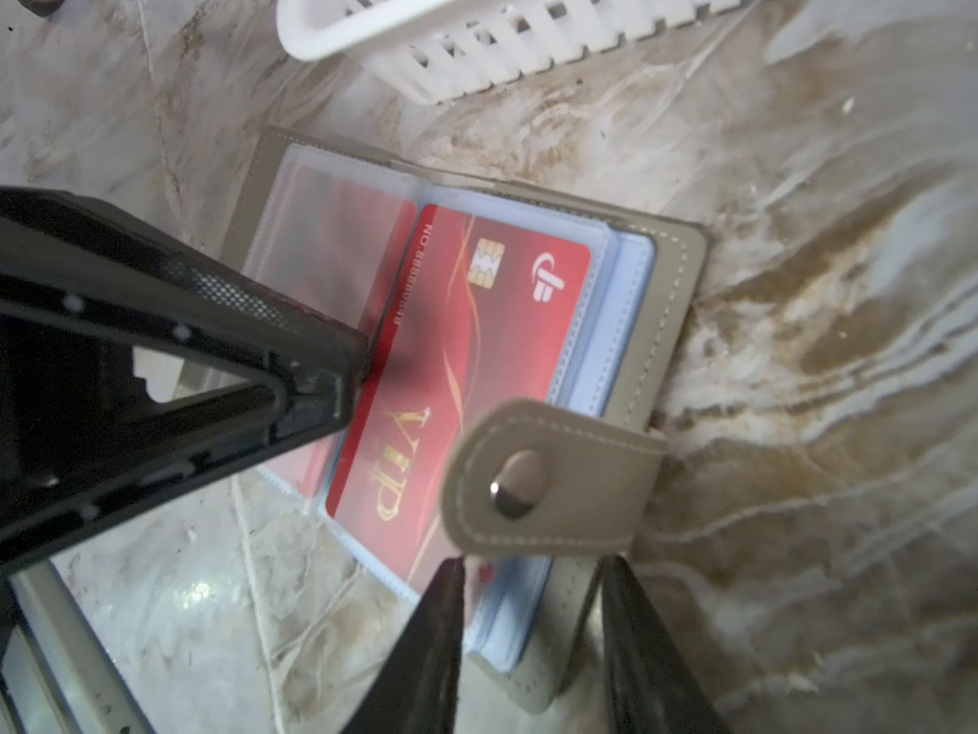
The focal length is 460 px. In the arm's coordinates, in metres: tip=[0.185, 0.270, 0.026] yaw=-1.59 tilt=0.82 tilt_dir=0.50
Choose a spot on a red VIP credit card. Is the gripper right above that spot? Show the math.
Red VIP credit card: at (455, 354)
Where the gripper would land: (547, 577)
Error right in the picture ≈ -0.023 m
Error up in the picture ≈ 0.047 m
Picture right, in the arm's axes = (cos(yaw), sin(yaw)) = (cos(-1.59), sin(-1.59)) = (-0.019, -1.000)
Picture up, in the arm's axes = (-sin(yaw), cos(yaw)) = (1.000, -0.019)
Move = error right × picture right + error up × picture up = -0.023 × (-0.019, -1.000) + 0.047 × (1.000, -0.019) = (0.047, 0.022) m
Goal = tip + move = (0.185, 0.270) + (0.047, 0.022) = (0.232, 0.292) m
Length of the move = √(0.047² + 0.022²) = 0.052 m
Lined up (within 0.02 m)? 0.052 ≥ 0.02, so no
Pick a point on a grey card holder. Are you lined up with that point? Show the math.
Grey card holder: at (674, 312)
Where the gripper would land: (547, 577)
Error right in the picture ≈ 0.029 m
Error up in the picture ≈ 0.053 m
Picture right, in the arm's axes = (cos(yaw), sin(yaw)) = (cos(-1.59), sin(-1.59)) = (-0.019, -1.000)
Picture up, in the arm's axes = (-sin(yaw), cos(yaw)) = (1.000, -0.019)
Move = error right × picture right + error up × picture up = 0.029 × (-0.019, -1.000) + 0.053 × (1.000, -0.019) = (0.052, -0.030) m
Goal = tip + move = (0.185, 0.270) + (0.052, -0.030) = (0.237, 0.240) m
Length of the move = √(0.052² + (-0.030)²) = 0.060 m
Lined up (within 0.02 m)? 0.060 ≥ 0.02, so no
